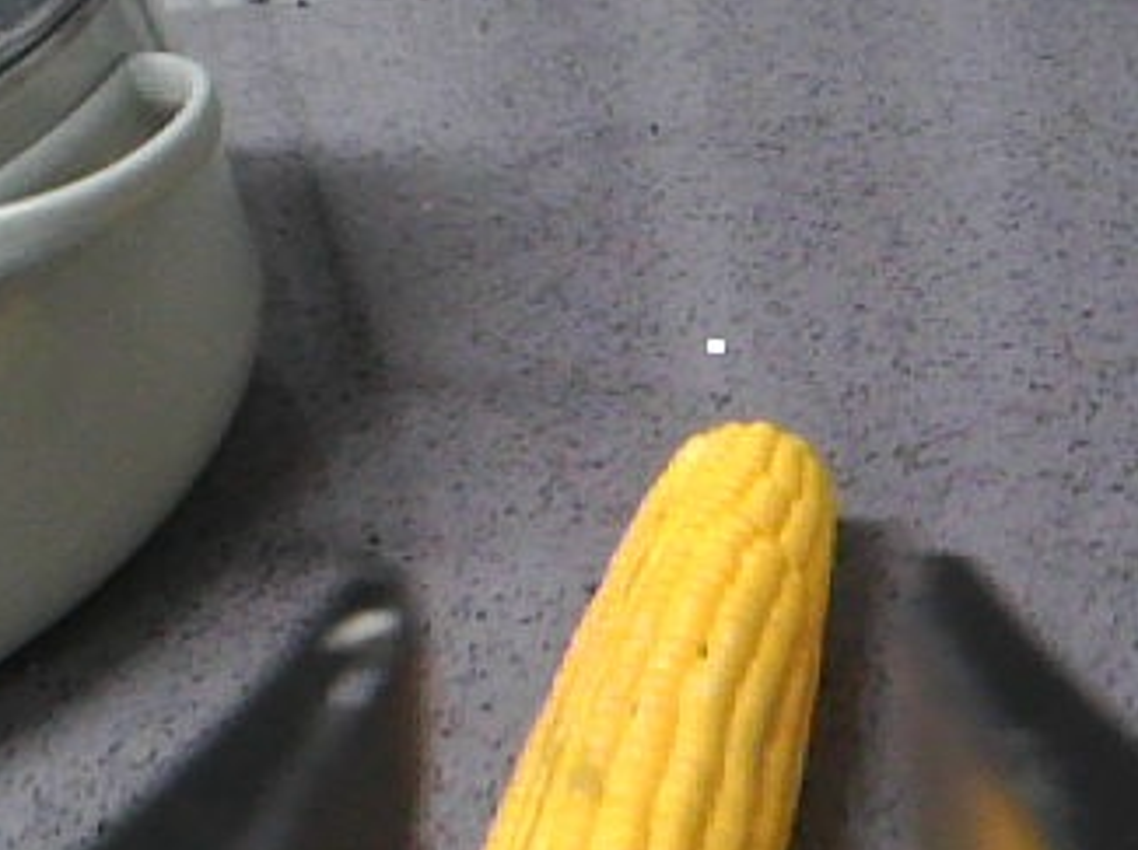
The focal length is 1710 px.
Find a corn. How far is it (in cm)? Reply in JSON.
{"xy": [660, 792], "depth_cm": 28.6}
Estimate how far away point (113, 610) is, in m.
0.41
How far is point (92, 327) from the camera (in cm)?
37.0
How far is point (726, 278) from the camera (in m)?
0.49
